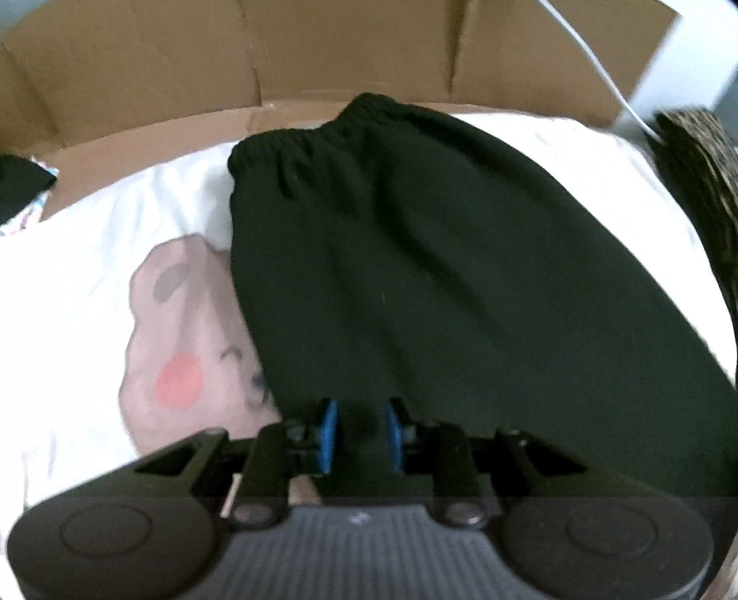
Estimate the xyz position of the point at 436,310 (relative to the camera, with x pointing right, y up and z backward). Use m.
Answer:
(0.044, -0.007, -0.233)

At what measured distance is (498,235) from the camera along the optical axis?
0.831 feet

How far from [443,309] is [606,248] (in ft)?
0.513

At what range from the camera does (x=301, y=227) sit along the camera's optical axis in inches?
9.55

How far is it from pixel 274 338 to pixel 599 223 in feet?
0.906

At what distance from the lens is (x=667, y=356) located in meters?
0.216

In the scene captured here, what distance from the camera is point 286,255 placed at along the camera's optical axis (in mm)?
235

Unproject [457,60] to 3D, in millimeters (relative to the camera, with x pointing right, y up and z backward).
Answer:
(93, 251, -306)

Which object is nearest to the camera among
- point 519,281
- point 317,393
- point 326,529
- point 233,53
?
point 326,529

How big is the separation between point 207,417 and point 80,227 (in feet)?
0.837

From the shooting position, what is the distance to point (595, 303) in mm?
237

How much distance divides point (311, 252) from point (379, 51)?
24.4cm

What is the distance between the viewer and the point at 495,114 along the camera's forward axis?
353 millimetres

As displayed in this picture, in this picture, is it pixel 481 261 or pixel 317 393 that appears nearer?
pixel 317 393

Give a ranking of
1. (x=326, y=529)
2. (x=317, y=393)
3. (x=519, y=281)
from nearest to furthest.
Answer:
(x=326, y=529)
(x=317, y=393)
(x=519, y=281)

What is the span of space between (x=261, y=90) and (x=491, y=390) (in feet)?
1.284

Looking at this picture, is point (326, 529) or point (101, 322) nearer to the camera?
point (326, 529)

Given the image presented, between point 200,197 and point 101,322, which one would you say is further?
point 200,197

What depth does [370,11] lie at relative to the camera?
0.266 metres

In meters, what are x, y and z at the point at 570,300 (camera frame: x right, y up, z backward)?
(0.151, 0.001, -0.239)

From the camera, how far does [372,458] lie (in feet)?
0.579

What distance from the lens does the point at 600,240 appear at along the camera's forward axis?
9.84 inches
